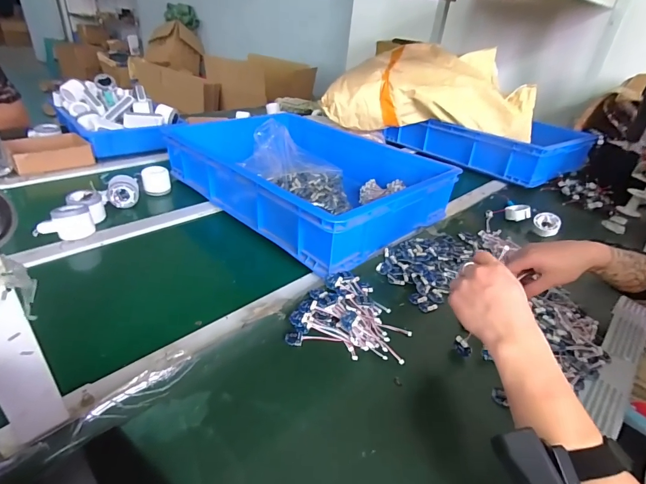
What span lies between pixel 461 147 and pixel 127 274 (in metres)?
1.007

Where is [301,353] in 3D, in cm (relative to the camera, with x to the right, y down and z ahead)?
(-2.9, 14.9, 48.2)

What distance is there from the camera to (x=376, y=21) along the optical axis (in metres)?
2.119

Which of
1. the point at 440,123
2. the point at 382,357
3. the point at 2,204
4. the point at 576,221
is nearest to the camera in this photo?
the point at 2,204

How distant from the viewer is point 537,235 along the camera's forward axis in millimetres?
865

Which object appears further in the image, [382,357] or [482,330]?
[382,357]

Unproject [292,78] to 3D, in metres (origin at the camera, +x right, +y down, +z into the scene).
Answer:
(-0.186, -0.987, 2.176)

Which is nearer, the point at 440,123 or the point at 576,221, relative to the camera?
the point at 576,221

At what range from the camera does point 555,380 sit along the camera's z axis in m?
0.330

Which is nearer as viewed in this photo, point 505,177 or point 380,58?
point 505,177

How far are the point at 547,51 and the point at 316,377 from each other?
1.723m

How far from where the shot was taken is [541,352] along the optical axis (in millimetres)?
345

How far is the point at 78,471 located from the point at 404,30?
232.2 centimetres

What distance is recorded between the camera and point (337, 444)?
1.282 feet

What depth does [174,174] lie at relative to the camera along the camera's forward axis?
88.8cm

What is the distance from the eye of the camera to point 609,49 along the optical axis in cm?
127.9

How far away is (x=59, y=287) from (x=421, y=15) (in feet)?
6.899

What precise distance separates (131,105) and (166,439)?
0.983 m

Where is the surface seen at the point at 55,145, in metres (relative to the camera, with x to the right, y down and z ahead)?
(-0.685, -0.247, 0.920)

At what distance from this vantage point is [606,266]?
54.9 centimetres

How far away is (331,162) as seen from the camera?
1033 mm

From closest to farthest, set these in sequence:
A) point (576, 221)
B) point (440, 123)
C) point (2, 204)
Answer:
point (2, 204), point (576, 221), point (440, 123)

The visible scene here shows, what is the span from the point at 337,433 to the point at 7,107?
1.439 m
